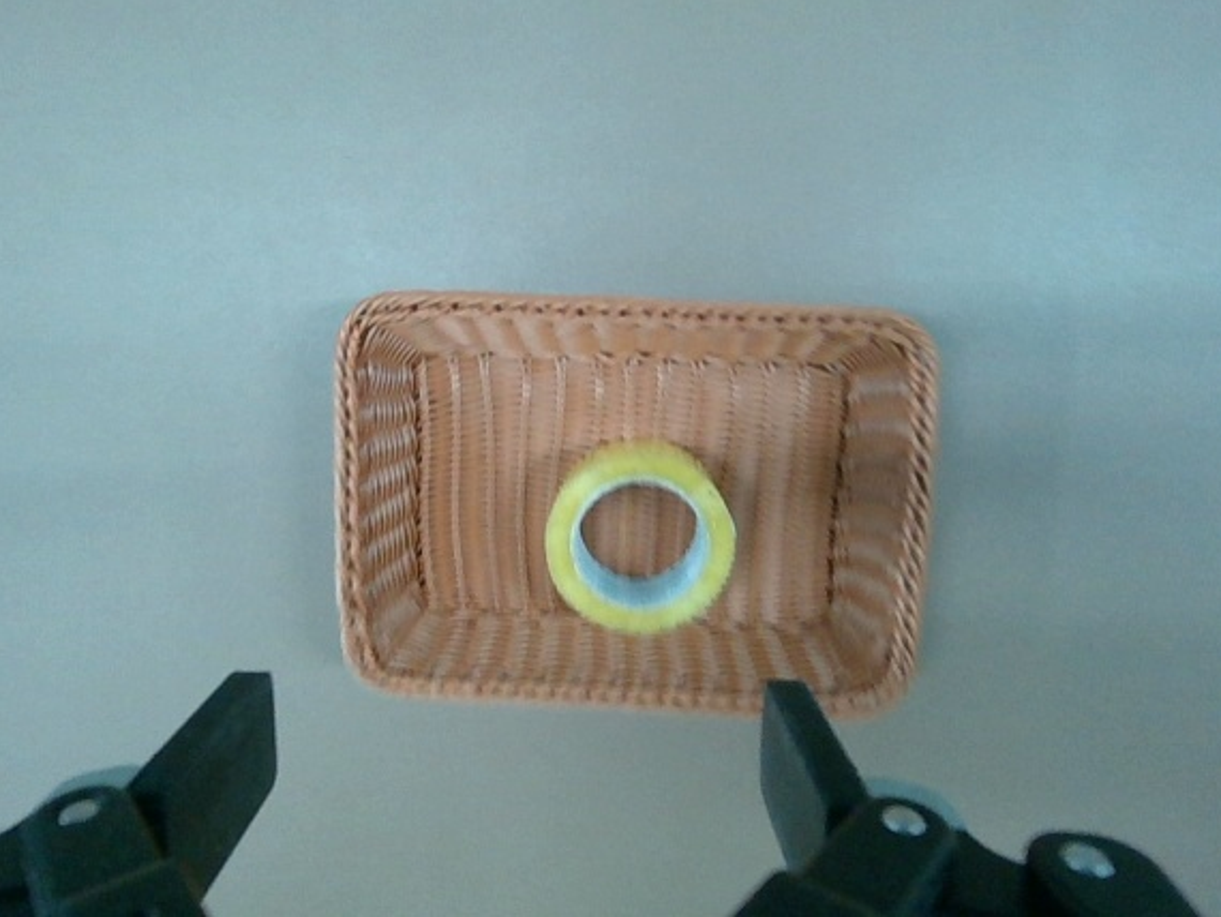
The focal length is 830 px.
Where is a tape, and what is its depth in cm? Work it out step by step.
Position in the image: (615, 600)
Endpoints: (640, 442), (640, 633)
Size in pixels = 633 − 442 = 191 px
Physical size ≈ 11.6 cm
Distance = focal length × physical size ÷ size in pixels = 830 × 11.6 ÷ 191 = 50.4 cm
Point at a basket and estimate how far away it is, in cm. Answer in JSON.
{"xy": [472, 397], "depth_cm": 53.9}
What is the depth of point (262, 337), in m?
0.542
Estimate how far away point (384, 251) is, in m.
0.532
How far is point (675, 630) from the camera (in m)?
0.556
